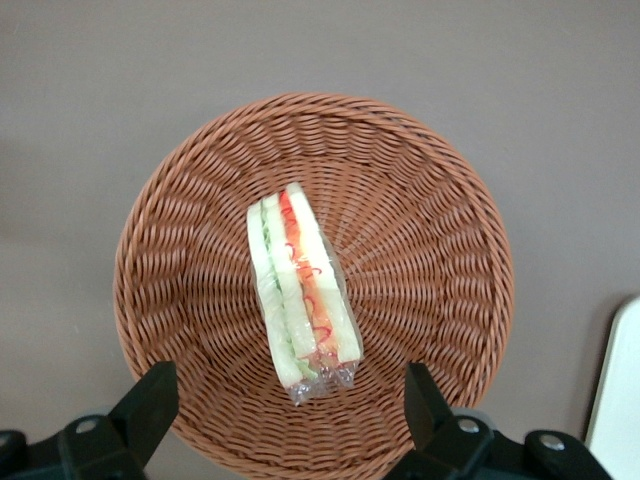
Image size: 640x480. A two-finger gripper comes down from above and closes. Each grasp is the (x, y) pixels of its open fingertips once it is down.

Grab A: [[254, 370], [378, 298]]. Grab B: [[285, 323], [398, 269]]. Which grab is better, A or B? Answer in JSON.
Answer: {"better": "A", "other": "finger_hits_object"}

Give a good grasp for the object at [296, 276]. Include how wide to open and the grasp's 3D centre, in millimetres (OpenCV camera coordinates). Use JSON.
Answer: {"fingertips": [[260, 348], [363, 304]], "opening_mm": 68, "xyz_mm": [-6, 49, 234]}

